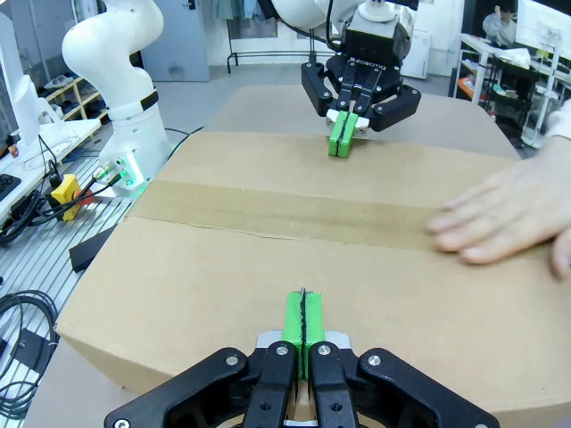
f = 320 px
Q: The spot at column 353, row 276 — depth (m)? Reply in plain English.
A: The camera is separated from the spot at column 353, row 276 by 0.183 m.
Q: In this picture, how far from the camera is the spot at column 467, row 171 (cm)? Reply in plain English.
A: The camera sees the spot at column 467, row 171 at a depth of 25.9 cm.
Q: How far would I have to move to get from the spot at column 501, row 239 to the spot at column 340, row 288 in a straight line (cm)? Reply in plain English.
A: The vector from the spot at column 501, row 239 to the spot at column 340, row 288 has a length of 11.2 cm.
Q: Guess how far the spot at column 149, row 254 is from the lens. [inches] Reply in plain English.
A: The spot at column 149, row 254 is at a depth of 7.9 in.
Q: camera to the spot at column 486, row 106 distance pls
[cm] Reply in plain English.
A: The spot at column 486, row 106 lies at roughly 232.6 cm from the camera.
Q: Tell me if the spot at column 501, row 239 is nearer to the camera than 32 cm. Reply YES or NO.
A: YES
